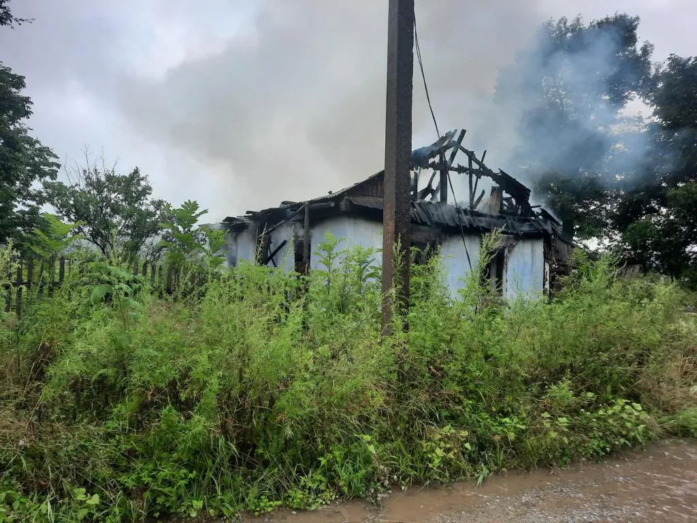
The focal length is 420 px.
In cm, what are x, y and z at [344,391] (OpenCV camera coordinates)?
(-3, 97, 311)

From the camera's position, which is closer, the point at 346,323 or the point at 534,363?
the point at 346,323

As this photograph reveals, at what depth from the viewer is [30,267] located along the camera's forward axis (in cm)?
541

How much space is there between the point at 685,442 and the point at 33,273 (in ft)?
26.3

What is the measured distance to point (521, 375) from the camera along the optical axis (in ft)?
13.2

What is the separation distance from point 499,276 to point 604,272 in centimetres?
750

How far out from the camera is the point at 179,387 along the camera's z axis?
3.12 metres

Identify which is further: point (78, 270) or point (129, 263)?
point (129, 263)

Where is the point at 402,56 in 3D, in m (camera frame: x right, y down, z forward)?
(0.57, -2.15, 4.39)

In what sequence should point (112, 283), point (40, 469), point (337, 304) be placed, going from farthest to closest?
point (337, 304), point (112, 283), point (40, 469)

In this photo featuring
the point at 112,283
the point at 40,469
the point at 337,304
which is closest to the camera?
the point at 40,469

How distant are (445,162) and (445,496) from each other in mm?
10692

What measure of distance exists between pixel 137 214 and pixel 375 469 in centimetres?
1796

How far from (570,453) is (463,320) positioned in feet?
4.90

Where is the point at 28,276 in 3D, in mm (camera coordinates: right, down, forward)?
(-4059, 185, 5305)

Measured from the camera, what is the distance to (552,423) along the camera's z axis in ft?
12.6

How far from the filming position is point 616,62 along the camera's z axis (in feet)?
77.6

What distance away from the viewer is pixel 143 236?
1866 centimetres

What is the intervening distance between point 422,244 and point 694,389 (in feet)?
23.0

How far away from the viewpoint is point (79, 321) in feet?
11.6

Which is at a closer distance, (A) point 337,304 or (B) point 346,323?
(B) point 346,323

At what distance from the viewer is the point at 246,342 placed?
2975mm

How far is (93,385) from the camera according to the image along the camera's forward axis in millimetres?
3207
